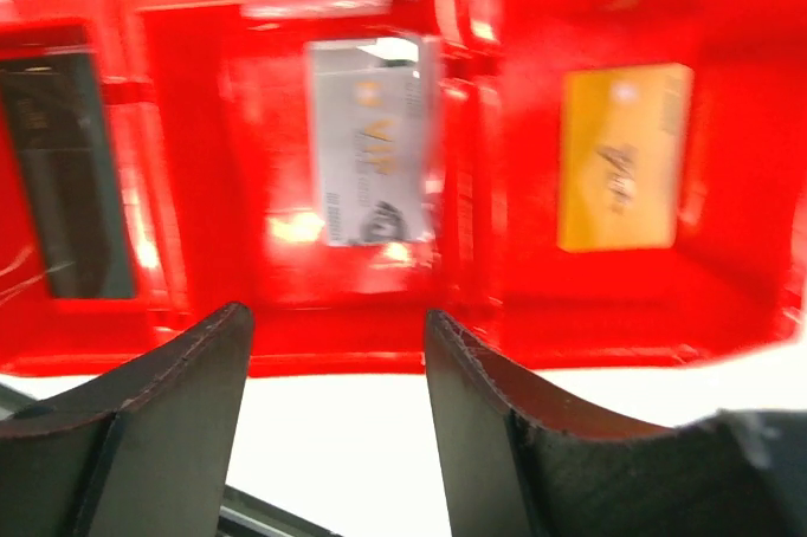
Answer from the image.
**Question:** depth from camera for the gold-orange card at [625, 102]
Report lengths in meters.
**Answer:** 0.237 meters or so.

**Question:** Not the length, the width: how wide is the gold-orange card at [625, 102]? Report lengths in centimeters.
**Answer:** Around 5.6 centimeters across.

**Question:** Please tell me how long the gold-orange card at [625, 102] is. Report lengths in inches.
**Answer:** around 3.4 inches

